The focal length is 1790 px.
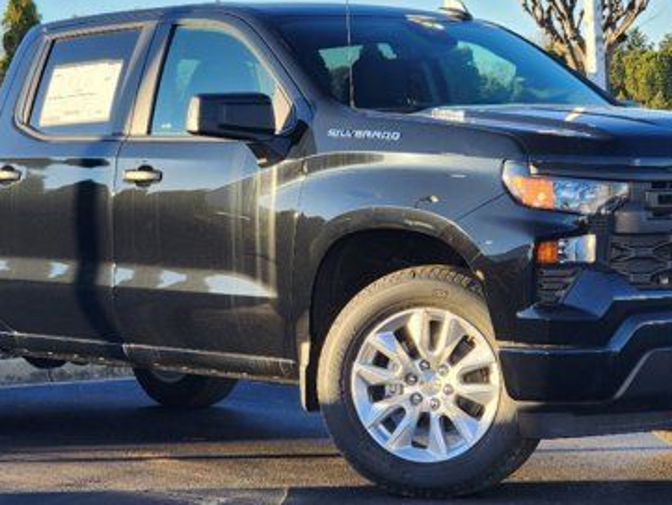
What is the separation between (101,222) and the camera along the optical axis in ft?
25.7

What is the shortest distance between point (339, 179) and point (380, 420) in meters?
0.93

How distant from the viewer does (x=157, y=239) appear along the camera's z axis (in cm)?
758

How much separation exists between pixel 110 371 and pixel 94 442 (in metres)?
3.50

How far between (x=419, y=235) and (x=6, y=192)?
2339 mm

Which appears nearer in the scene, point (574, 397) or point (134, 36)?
point (574, 397)

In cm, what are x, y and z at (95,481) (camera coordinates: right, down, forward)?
(-99, 94, 738)

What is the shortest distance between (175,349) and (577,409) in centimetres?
199

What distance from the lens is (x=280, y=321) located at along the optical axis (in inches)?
282

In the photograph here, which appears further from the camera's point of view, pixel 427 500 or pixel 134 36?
pixel 134 36

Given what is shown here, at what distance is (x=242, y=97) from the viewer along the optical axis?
7.05 metres

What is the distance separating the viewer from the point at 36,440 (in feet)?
28.7

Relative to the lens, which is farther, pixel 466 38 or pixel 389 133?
pixel 466 38

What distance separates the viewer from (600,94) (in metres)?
7.99

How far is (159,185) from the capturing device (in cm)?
756

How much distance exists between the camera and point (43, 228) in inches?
319

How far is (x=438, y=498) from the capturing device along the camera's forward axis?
6709 millimetres

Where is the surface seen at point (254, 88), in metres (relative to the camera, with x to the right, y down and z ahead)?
(-0.34, -0.69, 7.49)

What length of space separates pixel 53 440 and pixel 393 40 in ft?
8.74

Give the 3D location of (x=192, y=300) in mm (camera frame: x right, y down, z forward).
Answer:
(-596, 201, 7440)

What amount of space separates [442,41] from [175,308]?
5.48 ft
